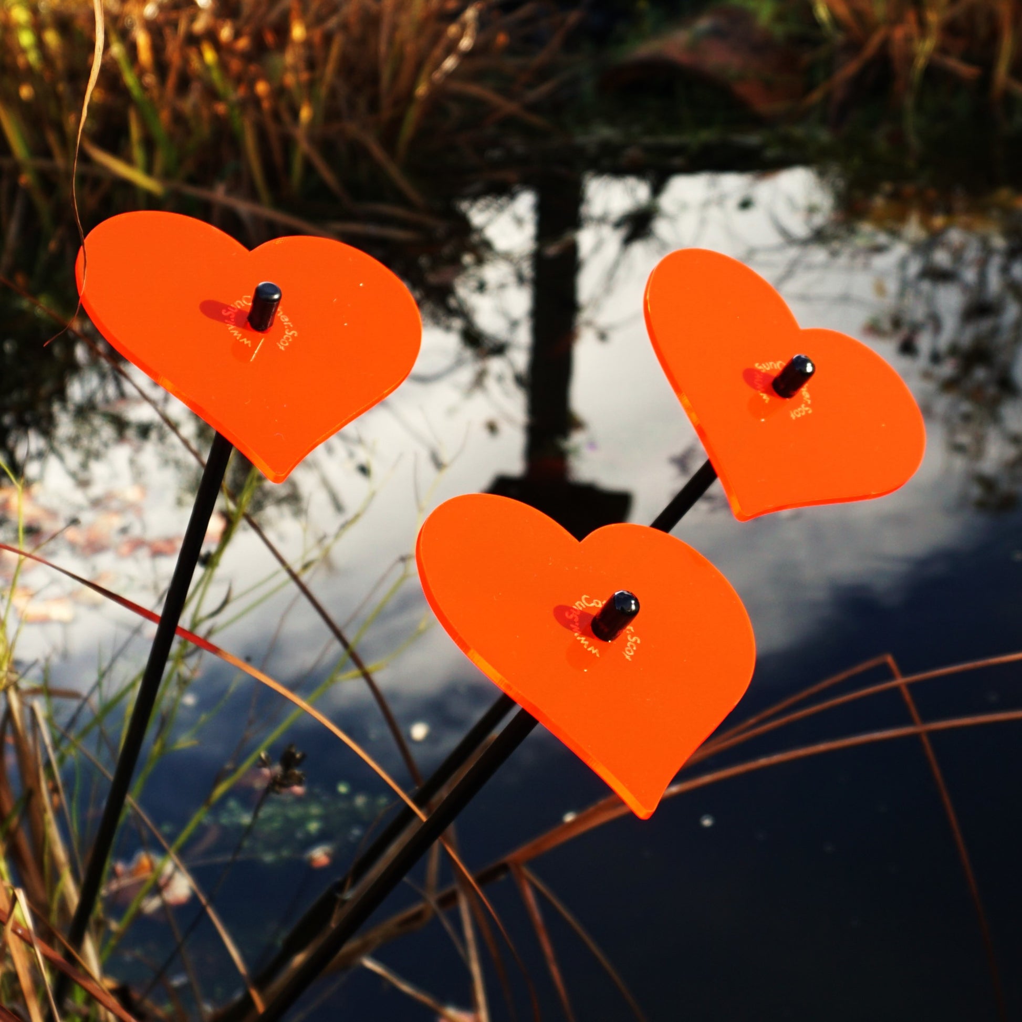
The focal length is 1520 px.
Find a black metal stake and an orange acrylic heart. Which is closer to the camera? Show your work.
Black metal stake: at (146, 691), depth ≈ 46.9 cm
Orange acrylic heart: at (560, 650), depth ≈ 40.4 cm
Depths: 40.4 < 46.9
Answer: orange acrylic heart
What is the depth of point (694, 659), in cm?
41.8
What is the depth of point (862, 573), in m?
1.106
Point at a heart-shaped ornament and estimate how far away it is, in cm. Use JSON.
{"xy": [235, 362], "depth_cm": 43.3}
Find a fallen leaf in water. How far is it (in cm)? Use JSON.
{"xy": [140, 876], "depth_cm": 78.3}
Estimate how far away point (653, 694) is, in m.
0.408
